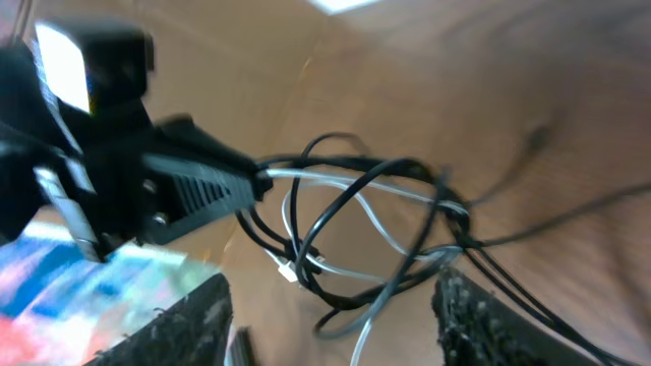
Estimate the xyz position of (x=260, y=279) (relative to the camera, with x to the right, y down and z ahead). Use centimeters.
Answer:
(-13.5, 21.5, 72.3)

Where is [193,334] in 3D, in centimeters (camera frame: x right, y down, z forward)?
(-3.0, 3.5, 7.5)

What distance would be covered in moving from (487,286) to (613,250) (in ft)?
0.322

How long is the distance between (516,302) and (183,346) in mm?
284

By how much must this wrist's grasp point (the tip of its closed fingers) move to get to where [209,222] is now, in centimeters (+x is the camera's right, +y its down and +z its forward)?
(-6.4, -1.2, 9.3)

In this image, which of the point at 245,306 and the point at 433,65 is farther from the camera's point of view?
the point at 245,306

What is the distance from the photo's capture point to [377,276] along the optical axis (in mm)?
416

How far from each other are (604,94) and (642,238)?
120 mm

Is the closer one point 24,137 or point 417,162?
point 24,137

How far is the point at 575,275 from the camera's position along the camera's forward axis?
244 millimetres

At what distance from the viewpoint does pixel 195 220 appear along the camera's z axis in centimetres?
18.8

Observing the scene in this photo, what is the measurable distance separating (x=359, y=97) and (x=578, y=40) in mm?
351

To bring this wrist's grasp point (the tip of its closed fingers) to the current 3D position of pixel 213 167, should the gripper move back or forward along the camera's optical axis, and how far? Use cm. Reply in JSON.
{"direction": "forward", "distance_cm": 7.8}

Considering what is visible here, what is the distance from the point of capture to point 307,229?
613mm

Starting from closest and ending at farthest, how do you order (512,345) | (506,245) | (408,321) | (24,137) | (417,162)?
(512,345), (24,137), (506,245), (408,321), (417,162)

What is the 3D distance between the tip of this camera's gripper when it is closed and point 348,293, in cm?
38.2

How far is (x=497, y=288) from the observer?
0.288 m

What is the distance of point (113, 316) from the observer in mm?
979

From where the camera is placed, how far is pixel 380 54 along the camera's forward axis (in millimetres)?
591

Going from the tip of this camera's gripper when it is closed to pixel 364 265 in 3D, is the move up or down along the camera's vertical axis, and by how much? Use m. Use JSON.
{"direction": "down", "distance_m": 0.080}

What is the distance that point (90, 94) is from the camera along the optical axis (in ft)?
0.564

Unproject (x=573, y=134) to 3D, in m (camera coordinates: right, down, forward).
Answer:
(0.212, -0.039, 0.276)

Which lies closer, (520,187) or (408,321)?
(520,187)

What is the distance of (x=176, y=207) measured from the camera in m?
0.189

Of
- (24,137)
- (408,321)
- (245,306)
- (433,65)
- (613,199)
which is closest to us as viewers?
(24,137)

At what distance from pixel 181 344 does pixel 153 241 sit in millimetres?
144

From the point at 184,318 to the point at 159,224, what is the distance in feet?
0.446
